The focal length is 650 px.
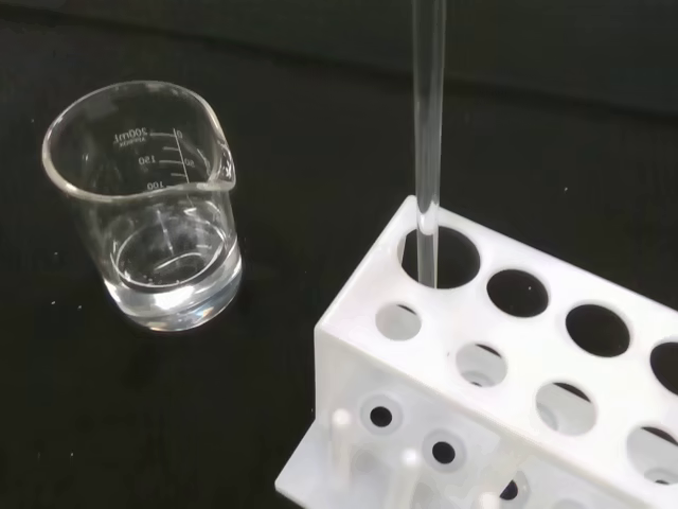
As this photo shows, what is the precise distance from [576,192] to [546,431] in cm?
20.9

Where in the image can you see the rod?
(426,139)

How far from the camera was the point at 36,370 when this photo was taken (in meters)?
0.30

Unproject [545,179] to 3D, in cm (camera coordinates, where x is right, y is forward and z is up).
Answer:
(11.8, 37.8, 4.4)

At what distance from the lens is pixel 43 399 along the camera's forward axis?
29.2 cm

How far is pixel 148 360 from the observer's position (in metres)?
0.30

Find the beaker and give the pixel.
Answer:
(155, 207)

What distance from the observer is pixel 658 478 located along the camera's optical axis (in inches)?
10.74

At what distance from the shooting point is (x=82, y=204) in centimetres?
24.1

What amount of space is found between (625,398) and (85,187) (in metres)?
0.22

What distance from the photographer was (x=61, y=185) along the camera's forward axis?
0.24 meters

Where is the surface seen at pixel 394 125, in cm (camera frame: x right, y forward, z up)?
(3.2, 40.2, 8.1)

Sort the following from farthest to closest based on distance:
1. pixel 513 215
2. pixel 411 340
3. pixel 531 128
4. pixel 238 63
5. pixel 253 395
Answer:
1. pixel 238 63
2. pixel 531 128
3. pixel 513 215
4. pixel 253 395
5. pixel 411 340

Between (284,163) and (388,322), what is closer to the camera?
(388,322)

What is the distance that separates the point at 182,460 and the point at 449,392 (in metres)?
0.13

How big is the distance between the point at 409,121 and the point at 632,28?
0.630ft

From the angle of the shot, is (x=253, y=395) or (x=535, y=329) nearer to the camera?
(x=535, y=329)

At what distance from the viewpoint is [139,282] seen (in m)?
0.29

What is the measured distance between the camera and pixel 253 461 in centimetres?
27.8

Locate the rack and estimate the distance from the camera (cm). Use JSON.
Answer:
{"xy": [507, 383], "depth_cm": 20.7}
